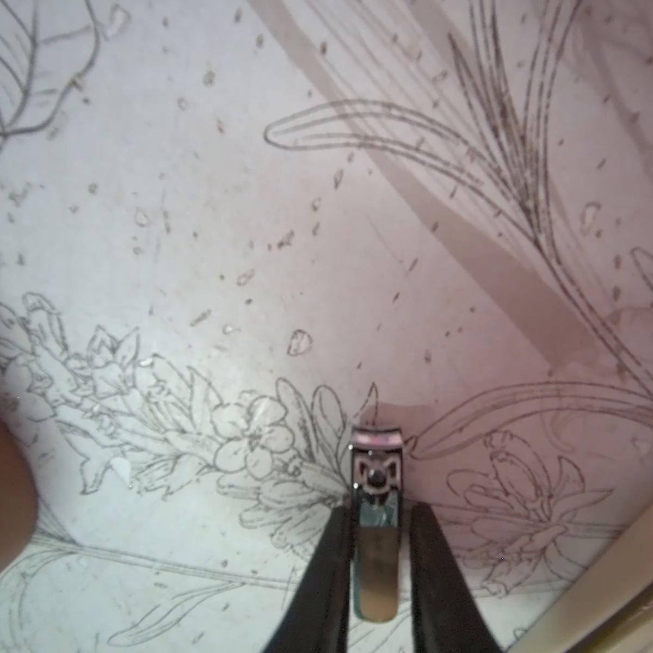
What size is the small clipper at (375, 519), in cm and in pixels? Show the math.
True size ≈ 4.9 cm
Endpoints: (374, 621), (376, 429)
Apparent size = √((376 − 374)² + (621 − 429)²) = 192 px
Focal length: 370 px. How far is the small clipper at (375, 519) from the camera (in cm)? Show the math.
Depth = focal length × true size / apparent size = 370 × 4.9 / 192 = 9.4 cm
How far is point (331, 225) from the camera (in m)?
0.081
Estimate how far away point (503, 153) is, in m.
0.077
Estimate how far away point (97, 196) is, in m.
0.080
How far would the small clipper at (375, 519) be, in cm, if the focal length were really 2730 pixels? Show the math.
Depth = focal length × true size / apparent size = 2730 × 4.9 / 192 = 69.7 cm
